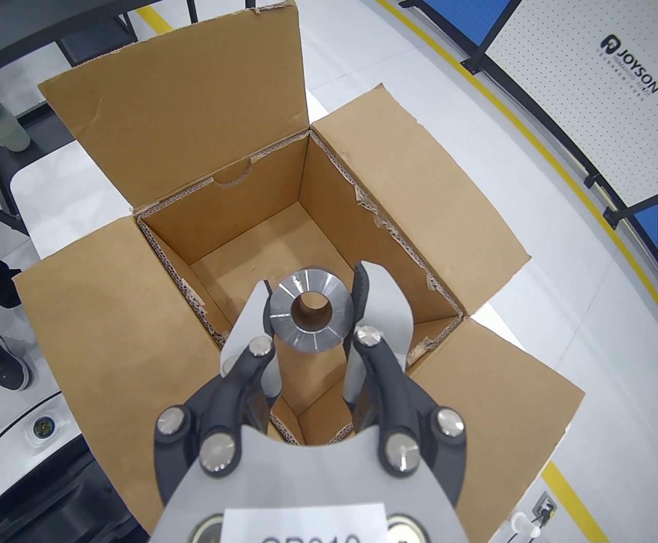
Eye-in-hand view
Q: depth from camera for the open cardboard box at (246, 205)
(Unit: inches) Number only.
A: 14.2
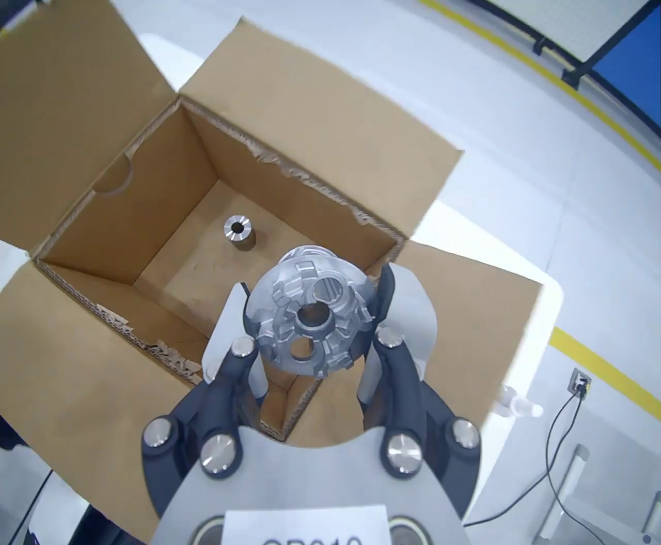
Q: depth from camera for the spot at (135, 290)
(Unit: inches) Number only.
A: 14.0
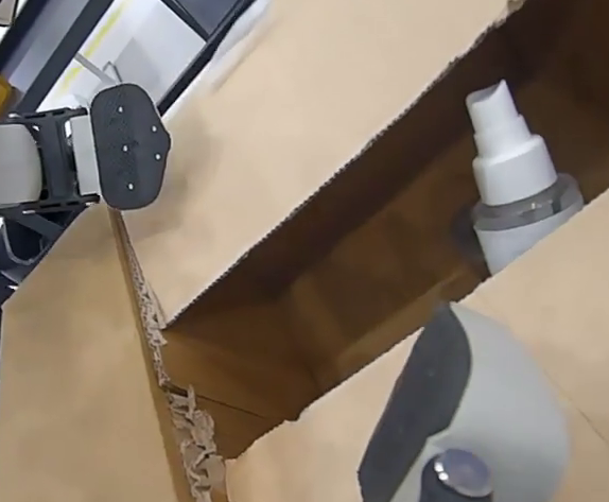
Q: depth from camera for the spot at (589, 7)
(Unit: inches) Number only.
A: 9.2
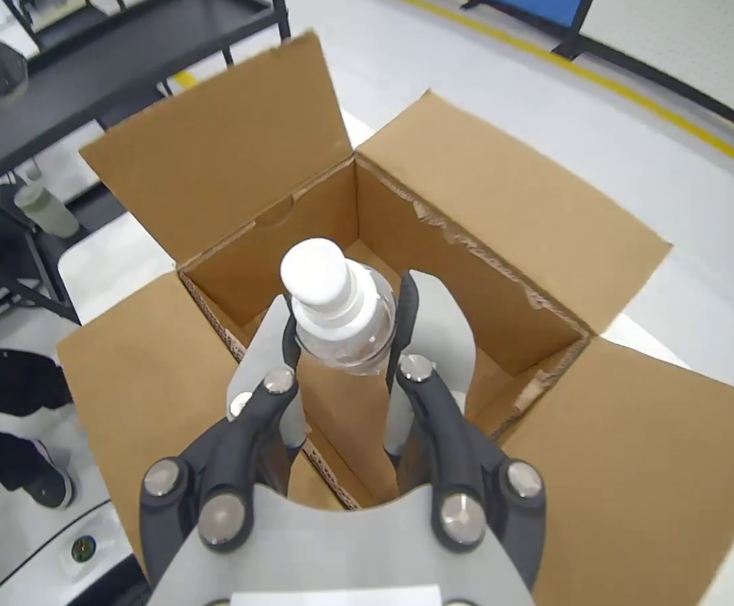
Q: depth from camera for the open cardboard box at (474, 265)
(Unit: inches) Number only.
A: 12.6
